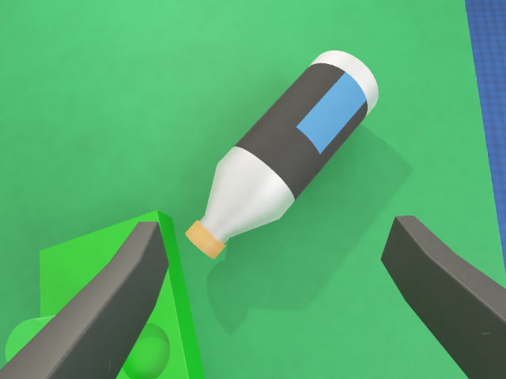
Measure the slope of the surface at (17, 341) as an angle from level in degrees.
0

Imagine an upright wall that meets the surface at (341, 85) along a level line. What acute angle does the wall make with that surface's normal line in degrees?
17

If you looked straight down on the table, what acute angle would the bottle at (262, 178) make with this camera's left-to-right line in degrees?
49

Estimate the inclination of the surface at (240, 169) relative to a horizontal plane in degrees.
7

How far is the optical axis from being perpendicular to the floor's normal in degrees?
70

